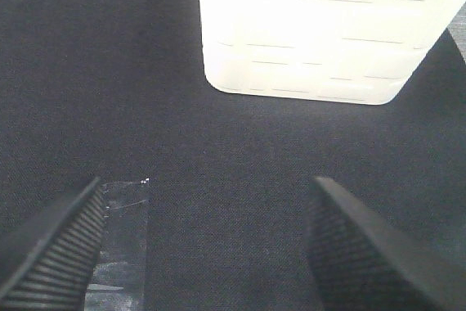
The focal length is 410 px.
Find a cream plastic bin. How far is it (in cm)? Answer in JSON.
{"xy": [311, 33], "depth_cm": 35.1}
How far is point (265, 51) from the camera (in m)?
0.38
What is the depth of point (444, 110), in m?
0.45
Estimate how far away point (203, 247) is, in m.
0.35
